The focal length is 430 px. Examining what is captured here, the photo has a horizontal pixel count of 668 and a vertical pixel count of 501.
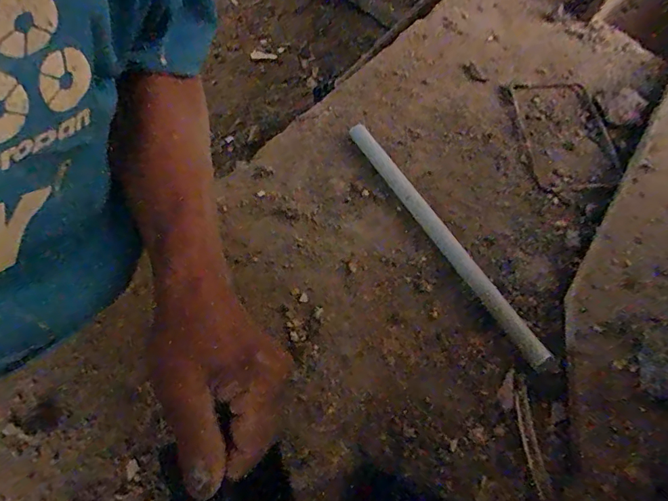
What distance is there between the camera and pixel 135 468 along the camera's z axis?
31.7cm

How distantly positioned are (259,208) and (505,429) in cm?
28.5

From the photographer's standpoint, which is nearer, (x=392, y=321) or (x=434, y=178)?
(x=392, y=321)

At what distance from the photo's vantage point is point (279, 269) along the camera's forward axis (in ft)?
1.276

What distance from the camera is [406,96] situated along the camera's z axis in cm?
47.7

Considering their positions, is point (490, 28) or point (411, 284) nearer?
point (411, 284)

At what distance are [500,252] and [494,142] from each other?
13.1cm

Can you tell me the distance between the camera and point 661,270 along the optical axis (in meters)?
0.378

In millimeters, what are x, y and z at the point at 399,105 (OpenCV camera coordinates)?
(72, -159, 474)

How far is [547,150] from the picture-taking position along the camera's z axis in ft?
1.503

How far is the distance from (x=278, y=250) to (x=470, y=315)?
182 millimetres

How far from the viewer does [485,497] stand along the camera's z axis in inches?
12.48

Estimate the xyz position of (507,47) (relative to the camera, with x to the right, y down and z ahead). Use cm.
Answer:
(20.7, -24.2, 51.2)

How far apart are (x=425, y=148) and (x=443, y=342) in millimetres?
208

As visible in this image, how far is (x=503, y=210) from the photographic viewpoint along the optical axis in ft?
1.408

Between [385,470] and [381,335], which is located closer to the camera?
[385,470]

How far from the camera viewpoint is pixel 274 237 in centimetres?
40.3

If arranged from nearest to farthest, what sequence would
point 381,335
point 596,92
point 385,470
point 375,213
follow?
1. point 385,470
2. point 381,335
3. point 375,213
4. point 596,92

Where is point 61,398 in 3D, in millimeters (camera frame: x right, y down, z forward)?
(-213, 115, 335)

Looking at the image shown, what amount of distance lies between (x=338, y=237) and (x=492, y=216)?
0.508 ft

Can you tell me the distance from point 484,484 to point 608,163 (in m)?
0.346

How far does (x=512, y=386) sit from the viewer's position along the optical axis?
1.154ft

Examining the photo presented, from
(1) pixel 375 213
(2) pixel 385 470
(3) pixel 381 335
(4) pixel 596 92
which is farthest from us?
(4) pixel 596 92
